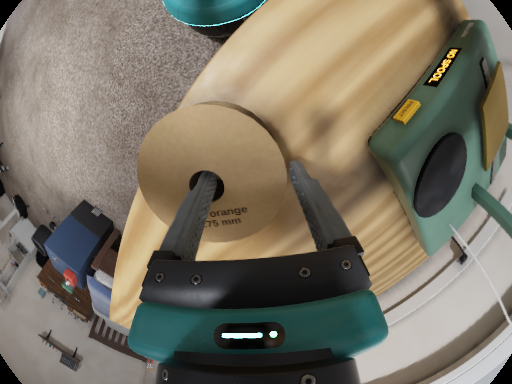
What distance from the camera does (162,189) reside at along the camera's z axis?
155 millimetres

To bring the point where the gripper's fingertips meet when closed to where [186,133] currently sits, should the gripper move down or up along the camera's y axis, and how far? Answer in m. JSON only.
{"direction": "up", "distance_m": 0.028}

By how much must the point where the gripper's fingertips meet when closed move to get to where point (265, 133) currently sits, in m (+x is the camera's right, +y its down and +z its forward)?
(0.011, -0.027, -0.035)

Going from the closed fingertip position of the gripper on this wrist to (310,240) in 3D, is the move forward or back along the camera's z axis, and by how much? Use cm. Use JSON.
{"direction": "forward", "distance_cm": 9.1}

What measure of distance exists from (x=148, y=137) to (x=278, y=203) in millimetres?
129

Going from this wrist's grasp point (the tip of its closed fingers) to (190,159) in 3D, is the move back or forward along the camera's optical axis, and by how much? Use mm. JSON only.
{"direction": "back", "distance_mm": 26}

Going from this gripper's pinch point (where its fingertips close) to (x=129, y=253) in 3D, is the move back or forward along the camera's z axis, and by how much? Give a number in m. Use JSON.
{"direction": "forward", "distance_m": 0.108}

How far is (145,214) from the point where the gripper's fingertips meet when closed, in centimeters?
17.2

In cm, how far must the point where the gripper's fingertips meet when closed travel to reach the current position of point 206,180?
4.4

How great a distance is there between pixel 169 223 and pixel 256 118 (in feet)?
0.456

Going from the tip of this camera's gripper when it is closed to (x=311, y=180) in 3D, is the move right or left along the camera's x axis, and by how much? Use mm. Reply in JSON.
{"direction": "right", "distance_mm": 43}

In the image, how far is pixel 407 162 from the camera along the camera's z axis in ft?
0.422

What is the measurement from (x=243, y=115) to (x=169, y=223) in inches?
5.19

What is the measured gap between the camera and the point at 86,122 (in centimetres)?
78.3

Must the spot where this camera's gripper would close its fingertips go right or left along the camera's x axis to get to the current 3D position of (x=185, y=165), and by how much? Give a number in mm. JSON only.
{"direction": "left", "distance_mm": 55}

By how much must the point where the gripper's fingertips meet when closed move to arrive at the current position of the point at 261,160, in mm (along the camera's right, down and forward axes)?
(8, -8, -24)

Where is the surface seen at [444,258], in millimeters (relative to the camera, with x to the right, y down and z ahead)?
(559, 197, 305)

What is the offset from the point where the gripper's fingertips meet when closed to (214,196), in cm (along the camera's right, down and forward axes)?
(-3.6, 2.2, 0.3)

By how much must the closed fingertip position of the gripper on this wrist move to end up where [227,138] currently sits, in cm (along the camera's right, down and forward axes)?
(-1.8, -2.3, -3.4)

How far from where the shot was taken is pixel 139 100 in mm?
775
